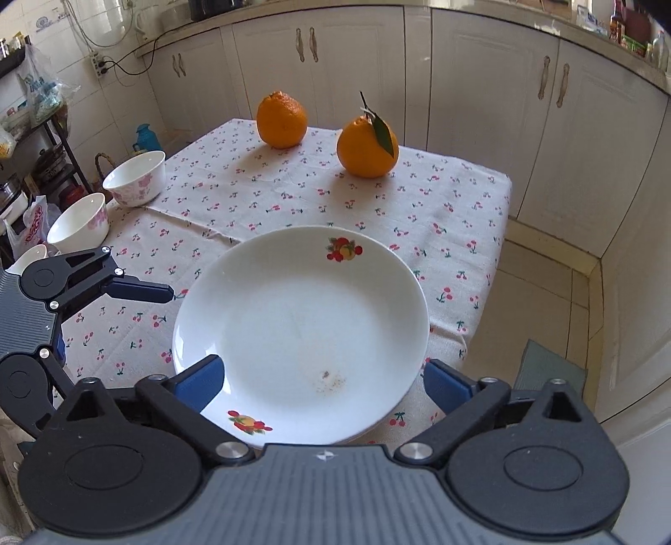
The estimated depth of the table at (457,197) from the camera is 36 cm.
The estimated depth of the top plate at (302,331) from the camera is 25 cm.
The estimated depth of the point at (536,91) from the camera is 61 cm.
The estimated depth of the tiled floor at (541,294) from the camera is 88 cm.
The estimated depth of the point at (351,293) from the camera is 26 cm.
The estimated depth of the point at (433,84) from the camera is 79 cm.
